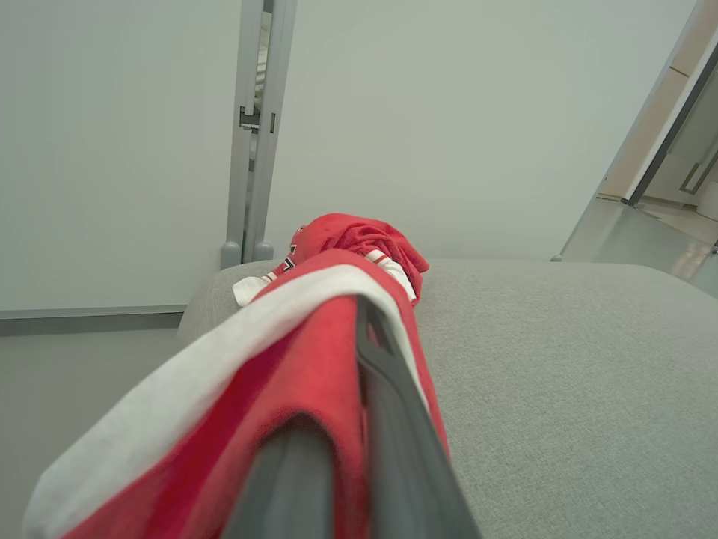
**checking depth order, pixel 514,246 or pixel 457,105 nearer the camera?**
pixel 457,105

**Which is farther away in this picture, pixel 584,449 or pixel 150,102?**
pixel 150,102

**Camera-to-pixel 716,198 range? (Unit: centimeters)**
approx. 403.7 cm

